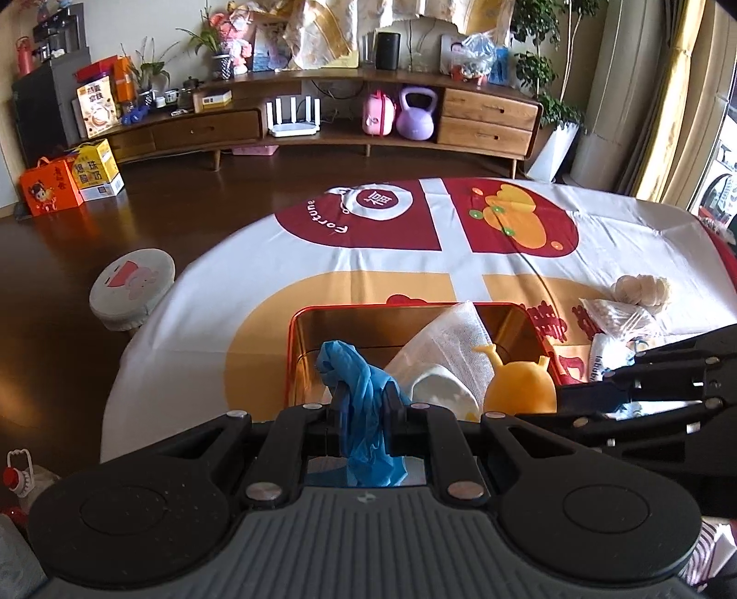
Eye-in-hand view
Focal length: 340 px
How far is point (145,115) away from the table seen at (194,323)? Tell me briefly.
From point (145,115) to the table seen at (194,323) it is 70.6 inches.
